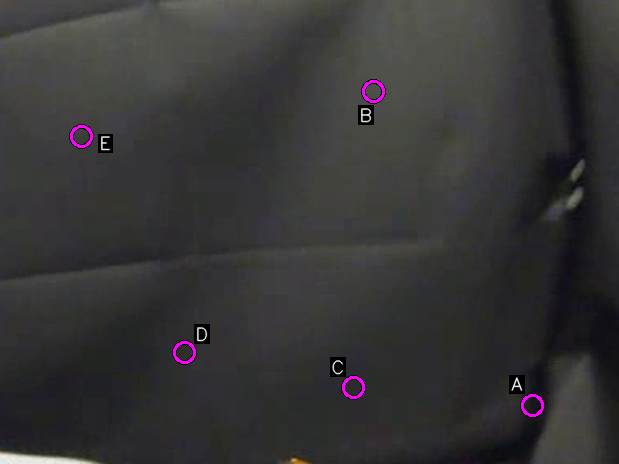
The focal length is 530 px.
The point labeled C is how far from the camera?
29.1 inches
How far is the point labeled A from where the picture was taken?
30.2 inches
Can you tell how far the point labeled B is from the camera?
25.1 inches
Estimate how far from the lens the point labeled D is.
28.1 inches
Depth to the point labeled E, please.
24.9 inches
